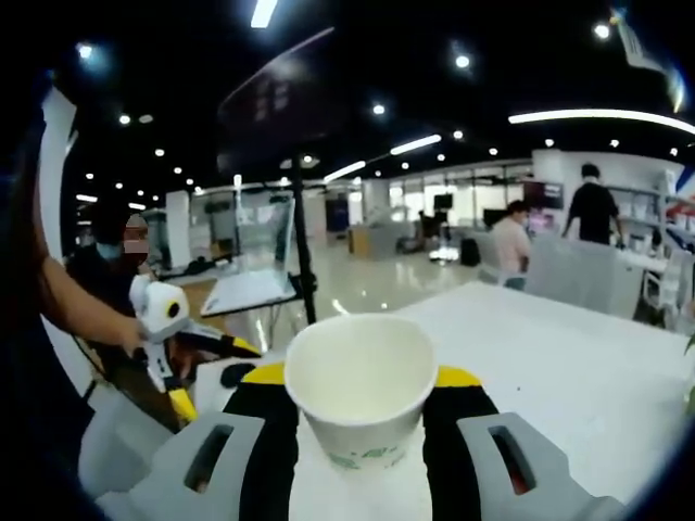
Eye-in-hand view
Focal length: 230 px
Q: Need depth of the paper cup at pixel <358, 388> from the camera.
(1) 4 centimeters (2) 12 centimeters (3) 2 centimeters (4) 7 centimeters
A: 2
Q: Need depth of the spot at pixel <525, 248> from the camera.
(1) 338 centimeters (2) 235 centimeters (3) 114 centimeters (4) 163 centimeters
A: 4
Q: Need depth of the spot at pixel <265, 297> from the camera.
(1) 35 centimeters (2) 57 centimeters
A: 2
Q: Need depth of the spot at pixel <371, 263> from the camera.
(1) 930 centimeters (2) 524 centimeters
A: 2
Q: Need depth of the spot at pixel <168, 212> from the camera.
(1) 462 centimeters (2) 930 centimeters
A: 1
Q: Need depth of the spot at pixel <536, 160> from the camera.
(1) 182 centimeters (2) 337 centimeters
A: 2
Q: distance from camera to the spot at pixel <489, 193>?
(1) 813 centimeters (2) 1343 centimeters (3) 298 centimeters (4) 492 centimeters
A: 4
